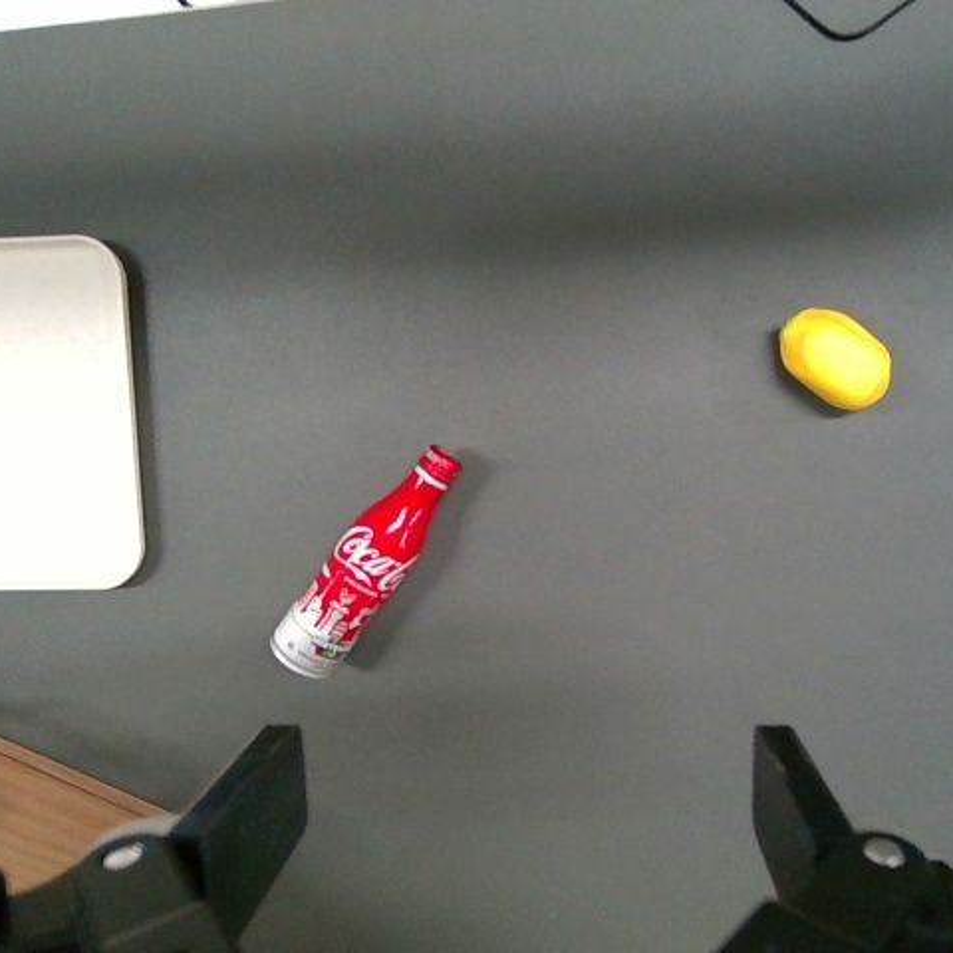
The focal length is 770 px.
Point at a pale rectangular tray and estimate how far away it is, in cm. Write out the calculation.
Pixel: (24, 417)
Opposite edges: (35, 237), (35, 590)
Size in pixels = 590 − 237 = 353 px
True size ≈ 27.8 cm
Depth = focal length × true size ÷ size in pixels = 770 × 27.8 ÷ 353 = 60.6 cm
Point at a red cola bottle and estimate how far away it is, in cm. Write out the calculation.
Pixel: (366, 566)
Opposite edges: (291, 670), (449, 453)
Size in pixels = √((449 − 291)² + (670 − 453)²) = 268 px
True size ≈ 19.6 cm
Depth = focal length × true size ÷ size in pixels = 770 × 19.6 ÷ 268 = 56.3 cm
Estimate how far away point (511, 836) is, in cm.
59.9
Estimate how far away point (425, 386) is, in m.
0.58
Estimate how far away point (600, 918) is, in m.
0.60
